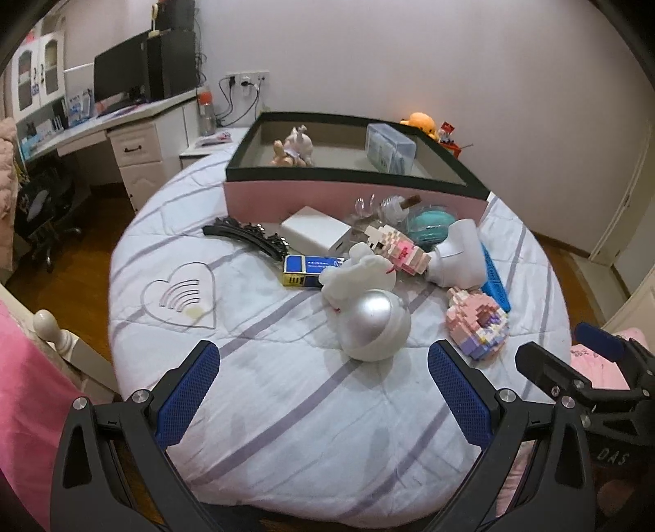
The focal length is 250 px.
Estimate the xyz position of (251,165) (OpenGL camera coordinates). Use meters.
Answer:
(-0.091, 0.135, -0.298)

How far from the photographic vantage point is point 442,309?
186 millimetres

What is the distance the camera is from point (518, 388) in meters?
0.135

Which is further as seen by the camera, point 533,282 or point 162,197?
point 162,197

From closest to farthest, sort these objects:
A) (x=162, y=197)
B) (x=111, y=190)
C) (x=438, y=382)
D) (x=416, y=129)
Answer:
(x=438, y=382) → (x=162, y=197) → (x=416, y=129) → (x=111, y=190)

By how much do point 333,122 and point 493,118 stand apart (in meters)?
1.399

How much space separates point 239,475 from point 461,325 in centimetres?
17.2

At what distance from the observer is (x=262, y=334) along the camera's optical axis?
158 millimetres

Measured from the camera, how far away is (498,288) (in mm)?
194

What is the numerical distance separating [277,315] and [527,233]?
14.90 inches

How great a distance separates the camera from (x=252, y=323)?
16.3cm

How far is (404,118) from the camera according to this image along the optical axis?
1.171 m

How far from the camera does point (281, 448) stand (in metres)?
0.110

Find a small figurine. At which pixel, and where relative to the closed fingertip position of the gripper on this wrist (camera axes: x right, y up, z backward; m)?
[293,149], offset (-0.037, 0.191, -0.172)

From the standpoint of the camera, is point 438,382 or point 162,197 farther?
point 162,197

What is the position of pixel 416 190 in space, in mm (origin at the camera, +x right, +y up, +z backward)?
(92, 77, -224)

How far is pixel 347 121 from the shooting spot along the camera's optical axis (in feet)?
1.223

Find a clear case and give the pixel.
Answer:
(387, 147)

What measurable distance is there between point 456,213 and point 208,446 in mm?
301

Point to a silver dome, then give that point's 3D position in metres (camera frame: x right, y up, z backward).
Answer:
[375, 325], at (0.029, -0.031, -0.133)
